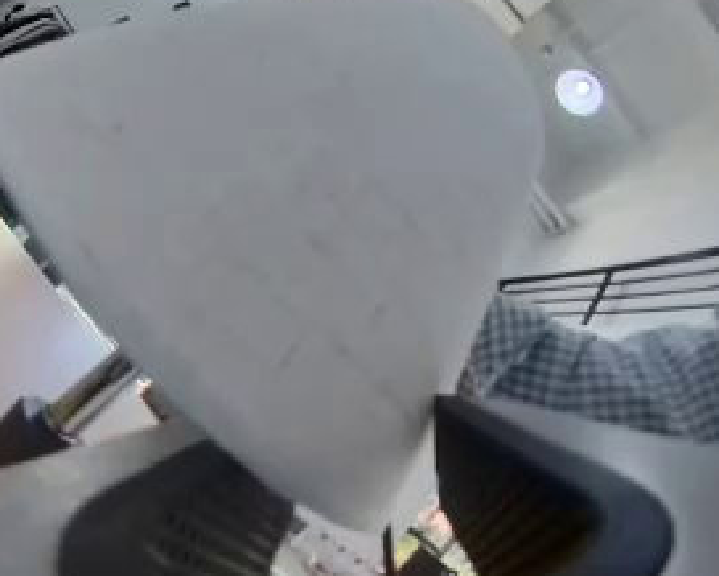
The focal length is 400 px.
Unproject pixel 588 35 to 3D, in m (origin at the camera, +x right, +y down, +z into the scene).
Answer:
(2.481, -2.579, 3.341)

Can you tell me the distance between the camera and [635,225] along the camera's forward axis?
336.8cm

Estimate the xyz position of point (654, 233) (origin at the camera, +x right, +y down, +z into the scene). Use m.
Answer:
(2.644, -0.390, 3.101)

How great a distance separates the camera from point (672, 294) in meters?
2.542

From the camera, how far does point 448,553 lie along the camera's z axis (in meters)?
3.876

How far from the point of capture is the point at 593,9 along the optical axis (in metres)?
3.080

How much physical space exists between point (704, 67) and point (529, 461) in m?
4.714

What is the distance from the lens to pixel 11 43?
7.861 feet

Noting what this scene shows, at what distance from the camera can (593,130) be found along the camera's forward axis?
4140 millimetres

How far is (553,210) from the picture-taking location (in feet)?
14.189

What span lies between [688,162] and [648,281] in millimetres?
1500

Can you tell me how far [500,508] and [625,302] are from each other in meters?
3.548

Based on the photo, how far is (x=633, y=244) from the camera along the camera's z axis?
10.682 ft

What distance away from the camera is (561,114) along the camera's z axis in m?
4.272

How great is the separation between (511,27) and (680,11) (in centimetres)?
172.4

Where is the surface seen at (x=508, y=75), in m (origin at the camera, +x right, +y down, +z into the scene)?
(0.058, -0.080, 0.133)
